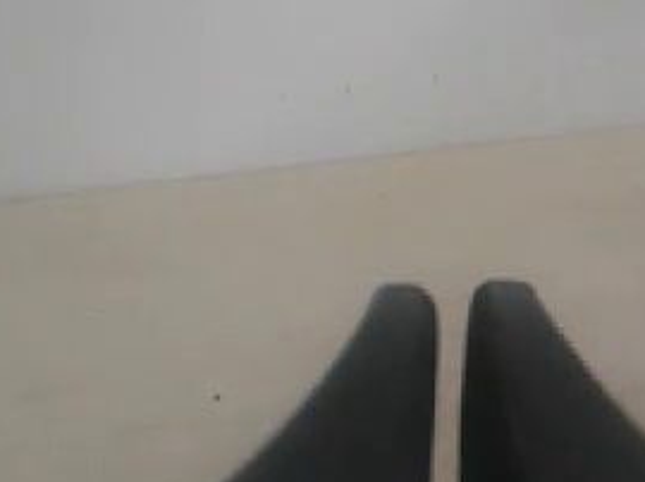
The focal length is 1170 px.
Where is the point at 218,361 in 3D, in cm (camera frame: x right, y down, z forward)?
(-4.5, 5.2, 54.0)

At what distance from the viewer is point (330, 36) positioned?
0.66 m

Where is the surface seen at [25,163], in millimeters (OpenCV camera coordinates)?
(-164, -45, 680)

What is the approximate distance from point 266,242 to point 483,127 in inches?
6.28

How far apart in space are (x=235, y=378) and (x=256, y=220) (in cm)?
14.9

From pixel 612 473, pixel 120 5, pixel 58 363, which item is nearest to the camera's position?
pixel 612 473

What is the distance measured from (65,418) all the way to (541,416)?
448 mm

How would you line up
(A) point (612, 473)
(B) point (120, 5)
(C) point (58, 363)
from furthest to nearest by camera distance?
(B) point (120, 5) > (C) point (58, 363) > (A) point (612, 473)

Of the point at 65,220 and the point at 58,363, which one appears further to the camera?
the point at 65,220

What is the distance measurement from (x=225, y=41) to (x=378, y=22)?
0.284 ft

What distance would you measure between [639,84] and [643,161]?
56 mm

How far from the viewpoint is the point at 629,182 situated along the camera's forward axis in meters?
0.66

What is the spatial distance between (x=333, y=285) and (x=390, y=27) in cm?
16.6

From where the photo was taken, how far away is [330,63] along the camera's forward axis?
0.67 m

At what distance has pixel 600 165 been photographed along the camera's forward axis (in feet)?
2.22

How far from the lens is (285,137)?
0.69 m

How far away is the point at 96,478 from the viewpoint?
48.0 cm

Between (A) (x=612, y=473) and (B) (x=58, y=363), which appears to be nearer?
(A) (x=612, y=473)

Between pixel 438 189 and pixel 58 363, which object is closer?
pixel 58 363

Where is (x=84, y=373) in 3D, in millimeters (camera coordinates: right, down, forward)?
(-103, 56, 545)

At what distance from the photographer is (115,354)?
55.5 centimetres

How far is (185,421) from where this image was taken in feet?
1.66

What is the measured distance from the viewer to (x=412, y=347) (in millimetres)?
102
